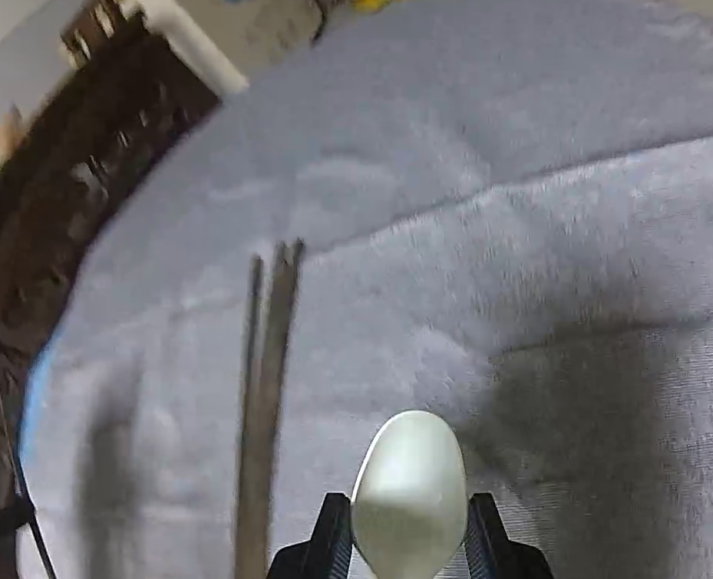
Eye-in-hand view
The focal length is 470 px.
Are the camera and the surface at (43, 330) separated by more than 25 centimetres?

Yep

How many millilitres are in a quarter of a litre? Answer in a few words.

250 millilitres

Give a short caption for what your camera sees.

Gripper at a spoon beside thin sticks

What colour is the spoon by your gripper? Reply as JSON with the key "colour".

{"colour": "white"}

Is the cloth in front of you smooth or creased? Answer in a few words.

Creased, with visible fold lines

